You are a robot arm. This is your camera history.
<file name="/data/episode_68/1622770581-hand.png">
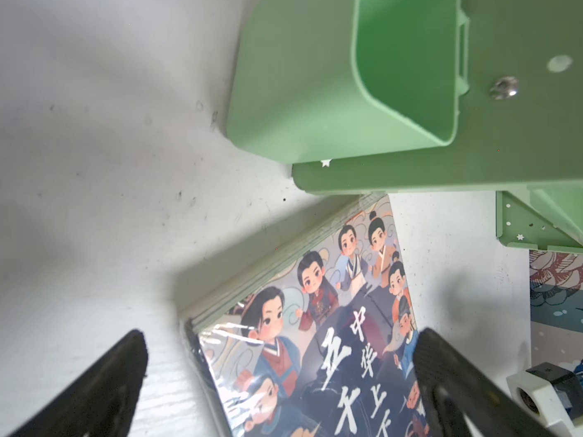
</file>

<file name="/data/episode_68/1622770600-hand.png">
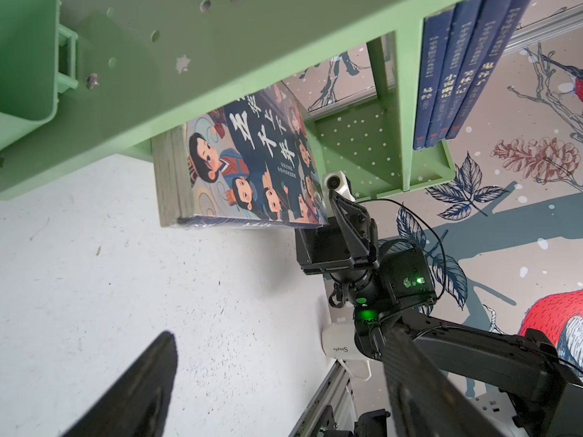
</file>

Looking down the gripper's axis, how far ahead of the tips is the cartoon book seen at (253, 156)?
I'd say 15.1cm.
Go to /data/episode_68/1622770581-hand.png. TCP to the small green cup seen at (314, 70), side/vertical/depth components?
The move is 1.3cm to the right, 7.7cm up and 3.7cm forward.
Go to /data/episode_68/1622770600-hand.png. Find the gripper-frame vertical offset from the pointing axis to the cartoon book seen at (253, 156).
Around 0.4cm up, I think.
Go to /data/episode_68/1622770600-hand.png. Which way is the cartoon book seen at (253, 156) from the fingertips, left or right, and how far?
I'd say 1.9cm to the left.
